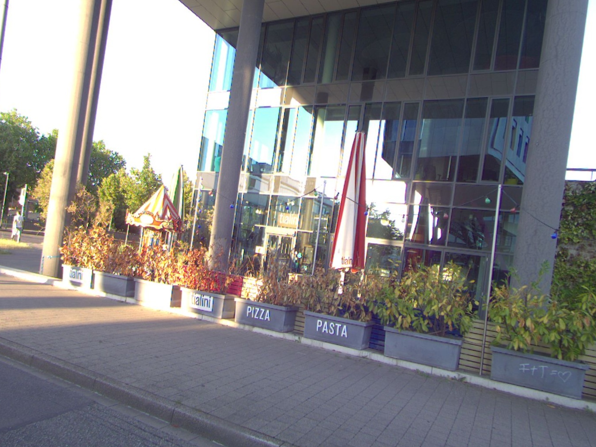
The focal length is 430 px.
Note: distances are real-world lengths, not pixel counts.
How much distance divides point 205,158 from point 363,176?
10.3 metres

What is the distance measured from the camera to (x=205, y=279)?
27.2 ft

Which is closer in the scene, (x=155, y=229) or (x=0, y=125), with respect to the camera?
(x=155, y=229)

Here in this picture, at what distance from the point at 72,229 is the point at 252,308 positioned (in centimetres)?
688

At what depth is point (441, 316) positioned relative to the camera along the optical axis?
6.16 m

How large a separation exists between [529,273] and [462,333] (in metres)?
2.21

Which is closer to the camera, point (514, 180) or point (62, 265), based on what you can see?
point (62, 265)

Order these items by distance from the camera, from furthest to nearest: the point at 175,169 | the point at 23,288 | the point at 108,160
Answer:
the point at 108,160, the point at 175,169, the point at 23,288

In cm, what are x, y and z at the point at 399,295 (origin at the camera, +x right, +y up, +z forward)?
(144, -100, 630)

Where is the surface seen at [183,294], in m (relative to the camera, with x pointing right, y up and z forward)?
(-2.16, -1.28, 7.95)

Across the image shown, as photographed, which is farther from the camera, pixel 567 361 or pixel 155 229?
pixel 155 229

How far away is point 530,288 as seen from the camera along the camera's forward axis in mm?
6195

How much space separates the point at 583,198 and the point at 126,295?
665 inches

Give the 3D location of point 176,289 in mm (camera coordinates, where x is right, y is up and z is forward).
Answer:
(-2355, -1233, 8182)

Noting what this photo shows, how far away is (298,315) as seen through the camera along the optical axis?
7.46 metres

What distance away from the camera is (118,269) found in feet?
29.0

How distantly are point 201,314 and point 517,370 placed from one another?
500cm

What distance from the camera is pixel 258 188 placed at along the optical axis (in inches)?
702

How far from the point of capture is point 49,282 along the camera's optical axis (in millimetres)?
9764

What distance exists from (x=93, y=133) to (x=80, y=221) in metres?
3.41

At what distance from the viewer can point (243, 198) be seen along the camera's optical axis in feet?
59.6

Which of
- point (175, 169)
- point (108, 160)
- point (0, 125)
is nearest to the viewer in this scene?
point (175, 169)

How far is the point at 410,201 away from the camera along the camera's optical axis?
15.1 metres
